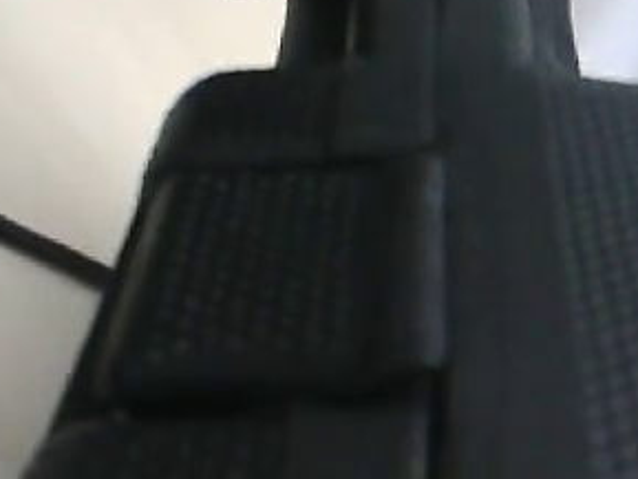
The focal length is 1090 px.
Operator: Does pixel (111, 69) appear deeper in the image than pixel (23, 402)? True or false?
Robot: True
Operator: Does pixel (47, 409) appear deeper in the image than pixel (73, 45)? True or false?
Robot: False
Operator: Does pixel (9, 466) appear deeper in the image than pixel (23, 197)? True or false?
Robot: False
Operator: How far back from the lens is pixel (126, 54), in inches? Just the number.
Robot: 17.8
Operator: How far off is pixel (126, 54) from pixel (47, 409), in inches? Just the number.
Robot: 7.5
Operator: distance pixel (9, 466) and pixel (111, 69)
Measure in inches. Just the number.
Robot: 7.8
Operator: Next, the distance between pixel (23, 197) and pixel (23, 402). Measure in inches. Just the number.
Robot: 3.2
